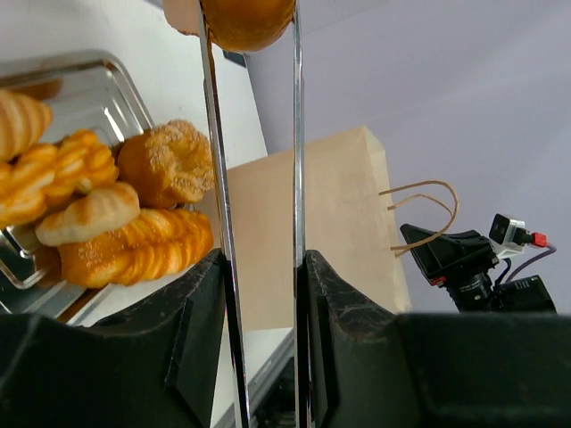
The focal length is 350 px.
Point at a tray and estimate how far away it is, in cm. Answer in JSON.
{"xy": [87, 89], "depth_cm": 44.4}
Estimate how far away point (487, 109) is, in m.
0.762
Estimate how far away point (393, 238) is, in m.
0.496
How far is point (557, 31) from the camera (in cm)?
69.5
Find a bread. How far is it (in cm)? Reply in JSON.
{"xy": [110, 207], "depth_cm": 35.6}
